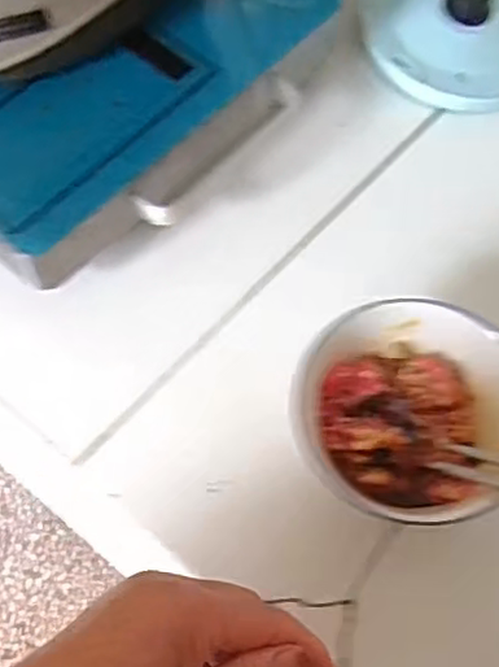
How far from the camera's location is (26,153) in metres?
0.475

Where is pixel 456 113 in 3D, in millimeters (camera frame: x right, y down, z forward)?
(152, -159, 583)

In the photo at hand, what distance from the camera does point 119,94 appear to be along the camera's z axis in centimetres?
50.2

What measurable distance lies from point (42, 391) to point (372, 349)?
0.654ft

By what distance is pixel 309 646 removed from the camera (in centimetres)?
30.5

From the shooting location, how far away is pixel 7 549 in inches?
52.68

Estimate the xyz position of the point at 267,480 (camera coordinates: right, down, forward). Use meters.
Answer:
(0.011, 0.086, 0.448)

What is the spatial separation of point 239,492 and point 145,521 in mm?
56

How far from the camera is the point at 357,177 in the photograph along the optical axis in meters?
0.556

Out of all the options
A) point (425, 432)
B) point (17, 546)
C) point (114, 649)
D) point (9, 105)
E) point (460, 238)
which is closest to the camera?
point (114, 649)

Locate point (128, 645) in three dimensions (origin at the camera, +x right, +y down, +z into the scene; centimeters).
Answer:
(-4.2, 10.9, 26.7)

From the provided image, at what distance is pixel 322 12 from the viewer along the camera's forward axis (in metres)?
0.538

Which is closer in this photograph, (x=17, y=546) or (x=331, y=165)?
(x=331, y=165)

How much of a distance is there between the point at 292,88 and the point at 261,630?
1.203 ft

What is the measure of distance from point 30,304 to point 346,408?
0.696ft

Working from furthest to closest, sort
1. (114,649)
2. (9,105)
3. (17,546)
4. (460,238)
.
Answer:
(17,546), (460,238), (9,105), (114,649)

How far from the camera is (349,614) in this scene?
1.349 ft

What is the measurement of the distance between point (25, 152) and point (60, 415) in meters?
0.154

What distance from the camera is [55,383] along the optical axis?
480 mm

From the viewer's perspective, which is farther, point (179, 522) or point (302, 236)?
point (302, 236)

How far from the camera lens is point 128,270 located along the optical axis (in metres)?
0.507
